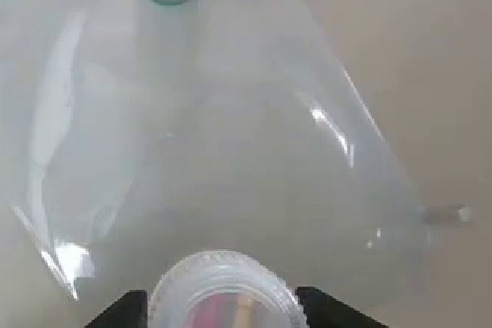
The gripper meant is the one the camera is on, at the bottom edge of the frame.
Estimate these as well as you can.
(1) How far left or right should I steer the arm to line up with the white cap at pixel x=226, y=318? Report lengths in inches. Just the number. Count left as positive.
Solution: +0.1
